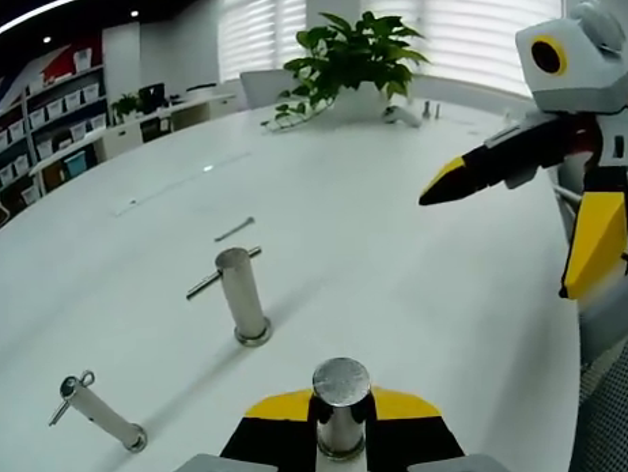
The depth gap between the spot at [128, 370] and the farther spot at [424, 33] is 166.8 centimeters.
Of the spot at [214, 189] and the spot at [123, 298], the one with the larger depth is the spot at [214, 189].
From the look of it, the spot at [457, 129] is 80.5 centimeters from the camera.
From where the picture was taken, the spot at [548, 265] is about 22.8 centimeters away.
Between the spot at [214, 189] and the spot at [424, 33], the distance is 239.3 centimeters.
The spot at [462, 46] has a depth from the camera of 169.3 centimeters.
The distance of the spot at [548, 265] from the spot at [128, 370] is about 39.4 centimeters.
